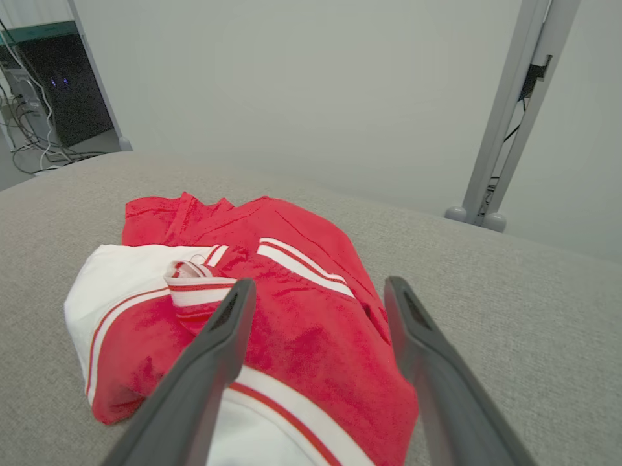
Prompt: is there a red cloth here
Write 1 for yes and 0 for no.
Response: 1

